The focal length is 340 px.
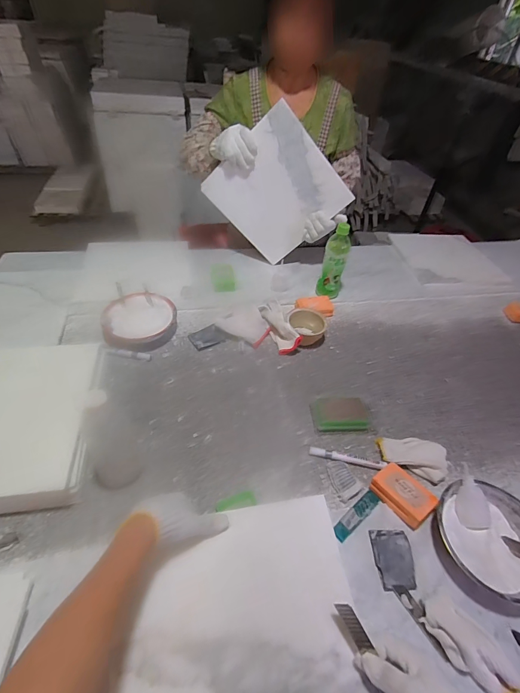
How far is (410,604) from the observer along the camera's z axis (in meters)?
0.48

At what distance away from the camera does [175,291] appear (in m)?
0.92

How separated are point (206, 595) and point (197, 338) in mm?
519

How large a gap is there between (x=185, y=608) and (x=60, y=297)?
0.76 metres

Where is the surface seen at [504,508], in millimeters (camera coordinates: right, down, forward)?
(397, 263, 556)

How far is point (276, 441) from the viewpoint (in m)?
0.65

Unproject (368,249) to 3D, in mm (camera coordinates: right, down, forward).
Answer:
(425, -381, 1342)

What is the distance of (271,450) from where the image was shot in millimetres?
636

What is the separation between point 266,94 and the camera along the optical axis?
91.9 cm

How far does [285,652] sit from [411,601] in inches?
7.76

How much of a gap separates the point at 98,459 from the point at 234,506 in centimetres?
24.2

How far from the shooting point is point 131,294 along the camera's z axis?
32.18 inches

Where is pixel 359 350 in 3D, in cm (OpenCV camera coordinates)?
(24.4, 1.1, 84.0)

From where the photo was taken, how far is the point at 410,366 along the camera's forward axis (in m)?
0.83

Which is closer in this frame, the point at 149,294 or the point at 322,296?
the point at 149,294

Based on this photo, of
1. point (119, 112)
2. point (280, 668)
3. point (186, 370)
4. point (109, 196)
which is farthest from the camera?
point (109, 196)

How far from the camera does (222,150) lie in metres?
0.86

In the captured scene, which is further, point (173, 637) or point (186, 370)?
point (186, 370)

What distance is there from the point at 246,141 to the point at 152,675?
1000 mm

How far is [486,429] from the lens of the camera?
28.05 inches

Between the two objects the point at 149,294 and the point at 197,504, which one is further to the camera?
the point at 149,294

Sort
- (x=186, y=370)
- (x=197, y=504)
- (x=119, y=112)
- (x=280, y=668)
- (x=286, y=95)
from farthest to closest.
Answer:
(x=119, y=112) > (x=286, y=95) > (x=186, y=370) > (x=197, y=504) > (x=280, y=668)

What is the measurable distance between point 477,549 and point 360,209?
2.54 meters
